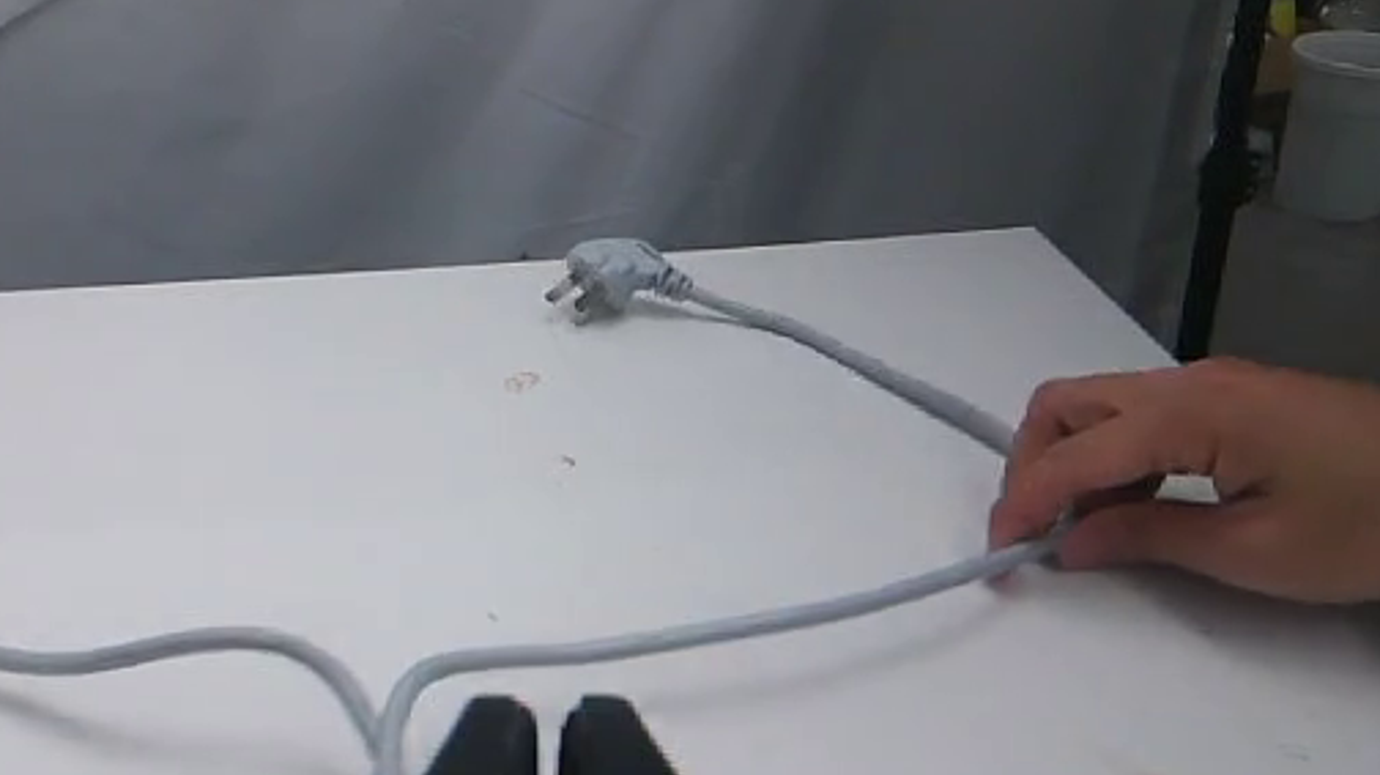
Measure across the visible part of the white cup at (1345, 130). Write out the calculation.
Real size ≈ 32.9 cm
Edge pixels: (1333, 221), (1359, 31)
Apparent size = √((1359 − 1333)² + (221 − 31)²) = 192 px
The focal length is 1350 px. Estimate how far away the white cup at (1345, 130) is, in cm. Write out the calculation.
Depth = focal length × real size ÷ apparent size = 1350 × 32.9 ÷ 192 = 231.3 cm
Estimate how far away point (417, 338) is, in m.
0.613
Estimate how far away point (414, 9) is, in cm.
93.1
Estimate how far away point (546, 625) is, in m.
0.432
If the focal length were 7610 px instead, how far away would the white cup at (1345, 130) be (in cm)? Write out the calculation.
Depth = focal length × real size ÷ apparent size = 7610 × 32.9 ÷ 192 = 1304.0 cm
